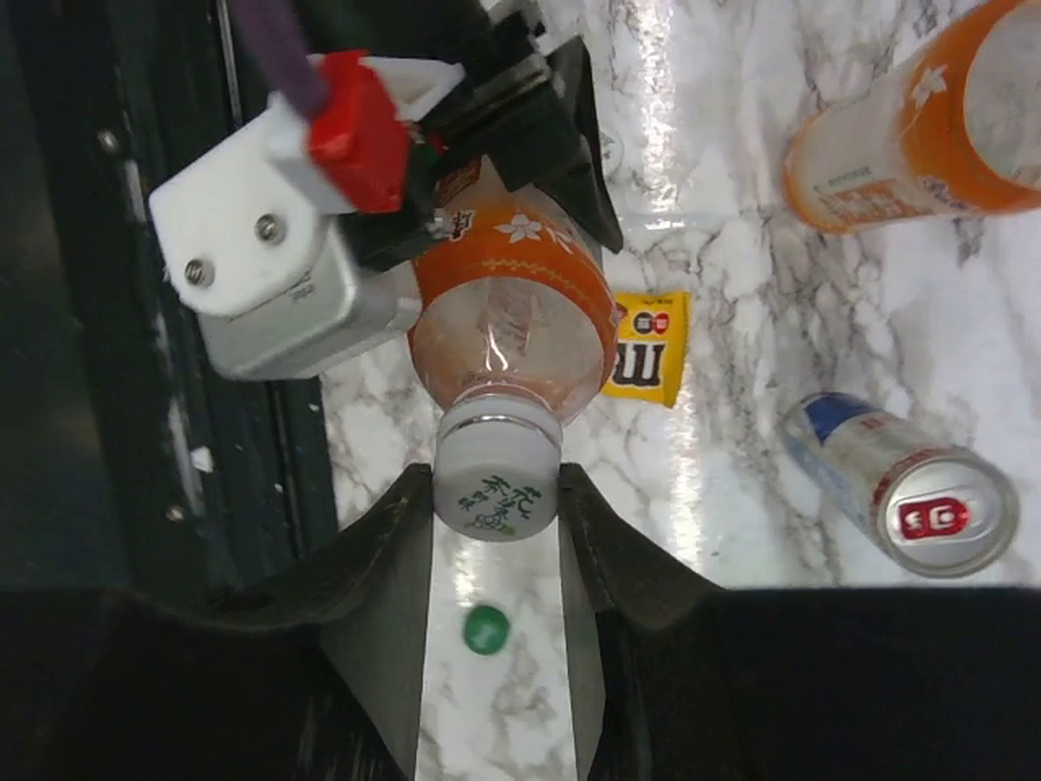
Input: Say someone nudges the orange bottle at (940, 139) straight toward the middle of the picture. Would it slide left or right?
Output: Left.
Input: If the box drawn around the orange bottle at (940, 139) is expanded until it covers the white cap at (496, 459) too, which vertical edge of the box stays where it was, the left or right one?
Output: Right.
